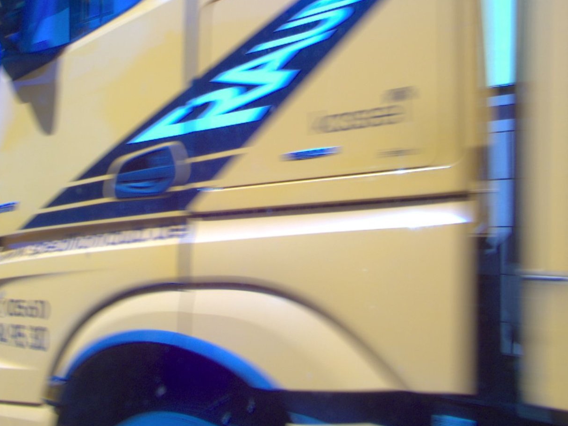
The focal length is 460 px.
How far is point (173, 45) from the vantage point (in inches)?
48.7

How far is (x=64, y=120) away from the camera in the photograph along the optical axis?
1726mm

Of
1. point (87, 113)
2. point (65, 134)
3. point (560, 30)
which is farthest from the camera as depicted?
point (65, 134)

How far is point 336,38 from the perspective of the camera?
4.15 ft

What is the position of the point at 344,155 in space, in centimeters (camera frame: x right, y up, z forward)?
(20, 19, 158)

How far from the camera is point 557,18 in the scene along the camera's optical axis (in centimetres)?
113

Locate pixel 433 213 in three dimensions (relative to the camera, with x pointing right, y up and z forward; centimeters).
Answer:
(37, 0, 120)

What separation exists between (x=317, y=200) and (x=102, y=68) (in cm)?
84

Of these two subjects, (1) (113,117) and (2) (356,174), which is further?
(1) (113,117)

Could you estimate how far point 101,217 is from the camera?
5.11 ft

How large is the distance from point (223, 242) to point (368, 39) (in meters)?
0.79

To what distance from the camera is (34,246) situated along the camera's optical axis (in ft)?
6.03

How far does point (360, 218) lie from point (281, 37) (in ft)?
2.00

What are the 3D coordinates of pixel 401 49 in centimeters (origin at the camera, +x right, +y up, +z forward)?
(37, 50, 152)

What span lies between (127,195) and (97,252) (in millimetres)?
283

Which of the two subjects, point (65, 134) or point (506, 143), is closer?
point (506, 143)

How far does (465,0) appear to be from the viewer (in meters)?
1.09

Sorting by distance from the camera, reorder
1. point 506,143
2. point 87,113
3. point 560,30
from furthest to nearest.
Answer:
point 87,113
point 506,143
point 560,30

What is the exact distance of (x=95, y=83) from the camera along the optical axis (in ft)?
4.93

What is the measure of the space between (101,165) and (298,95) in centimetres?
76

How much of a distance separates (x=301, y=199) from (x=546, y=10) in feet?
2.71

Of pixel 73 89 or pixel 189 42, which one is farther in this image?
pixel 73 89

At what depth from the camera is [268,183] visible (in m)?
1.63
